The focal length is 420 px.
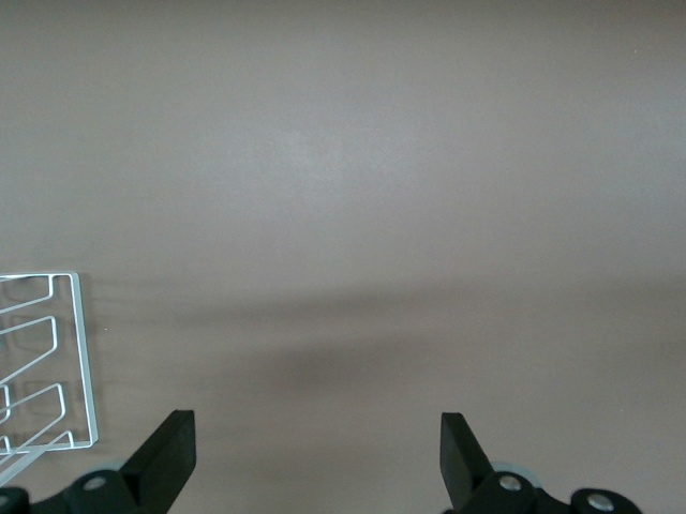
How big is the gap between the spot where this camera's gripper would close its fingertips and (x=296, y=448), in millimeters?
440

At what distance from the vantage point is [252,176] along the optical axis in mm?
513

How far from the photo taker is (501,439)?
569mm

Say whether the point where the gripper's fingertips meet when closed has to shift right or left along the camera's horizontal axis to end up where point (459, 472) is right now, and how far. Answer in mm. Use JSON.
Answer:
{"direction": "right", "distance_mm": 44}

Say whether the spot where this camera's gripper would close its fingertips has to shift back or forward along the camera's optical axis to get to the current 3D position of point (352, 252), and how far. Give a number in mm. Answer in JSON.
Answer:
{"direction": "forward", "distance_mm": 366}

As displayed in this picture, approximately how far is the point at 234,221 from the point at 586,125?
18.20 inches

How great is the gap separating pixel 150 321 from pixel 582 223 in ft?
1.88

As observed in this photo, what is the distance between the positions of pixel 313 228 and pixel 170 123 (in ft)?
0.70

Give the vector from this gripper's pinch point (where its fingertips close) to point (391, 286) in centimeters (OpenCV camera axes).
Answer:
(6.9, -3.0, 37.3)

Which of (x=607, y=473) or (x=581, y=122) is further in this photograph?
(x=607, y=473)

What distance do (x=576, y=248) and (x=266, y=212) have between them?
1.328ft

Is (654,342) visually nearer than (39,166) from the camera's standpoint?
No

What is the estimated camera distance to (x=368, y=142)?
51.5 cm

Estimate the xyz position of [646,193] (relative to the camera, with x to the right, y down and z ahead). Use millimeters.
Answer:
(392, -89, 537)

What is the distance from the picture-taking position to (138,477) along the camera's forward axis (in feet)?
0.37

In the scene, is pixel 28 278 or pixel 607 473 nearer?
pixel 28 278

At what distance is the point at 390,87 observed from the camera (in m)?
0.51

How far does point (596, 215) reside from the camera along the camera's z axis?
1.765 feet

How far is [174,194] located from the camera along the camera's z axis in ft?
1.68

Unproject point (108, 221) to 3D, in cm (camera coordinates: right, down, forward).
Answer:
(-29.5, -5.0, 51.2)

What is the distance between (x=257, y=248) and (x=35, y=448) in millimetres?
388

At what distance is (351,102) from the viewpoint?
50.8 cm

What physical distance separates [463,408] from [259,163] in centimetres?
41.9

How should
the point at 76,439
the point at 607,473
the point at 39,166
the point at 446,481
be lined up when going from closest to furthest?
the point at 446,481
the point at 39,166
the point at 76,439
the point at 607,473

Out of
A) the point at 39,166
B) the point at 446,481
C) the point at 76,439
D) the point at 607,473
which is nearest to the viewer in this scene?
the point at 446,481

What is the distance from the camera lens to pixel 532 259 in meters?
0.54

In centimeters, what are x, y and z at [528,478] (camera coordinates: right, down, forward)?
(25.6, 30.4, 57.7)
